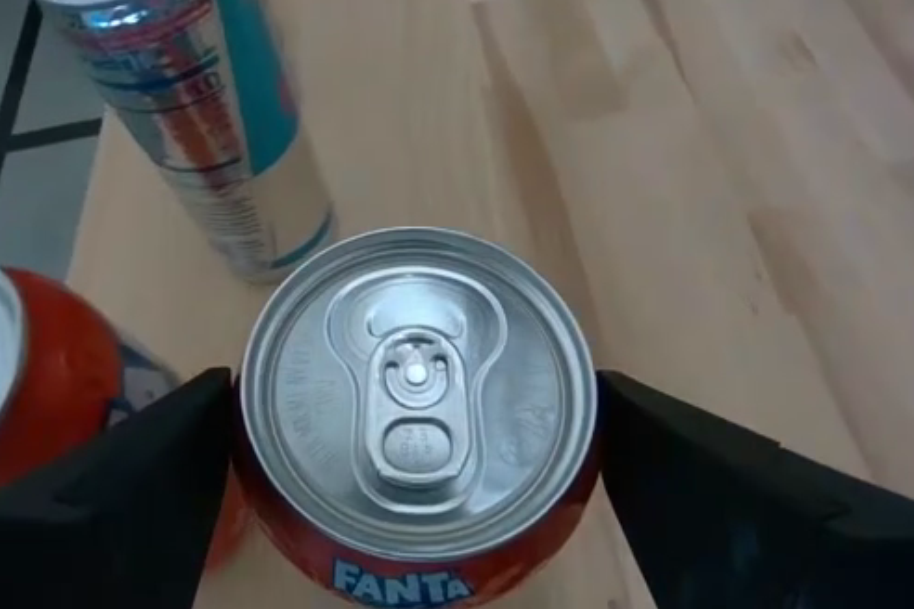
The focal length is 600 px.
**Find the offset of the blue-and-white can at (x=194, y=110) from the fingertip point, expressed in the gripper frame. I need it in centimetres. Round it. Count right and down and forward as positive.**
(-6, -5, +8)

